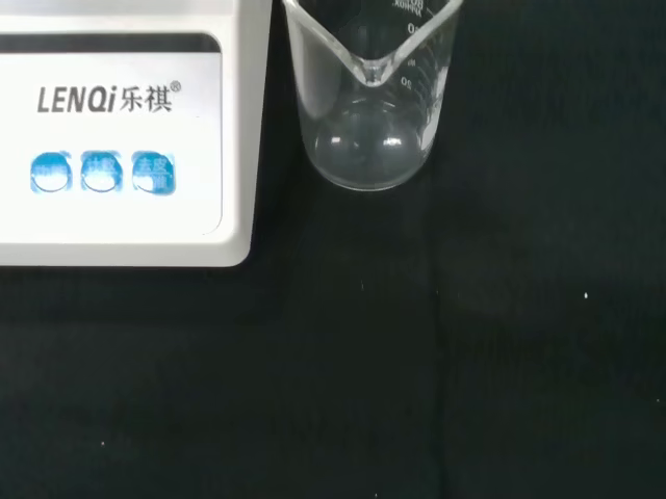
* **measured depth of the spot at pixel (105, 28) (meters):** 0.20
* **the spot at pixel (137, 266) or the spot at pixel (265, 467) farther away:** spot at pixel (137, 266)
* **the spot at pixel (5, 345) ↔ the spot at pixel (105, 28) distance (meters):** 0.11
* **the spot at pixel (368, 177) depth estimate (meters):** 0.23
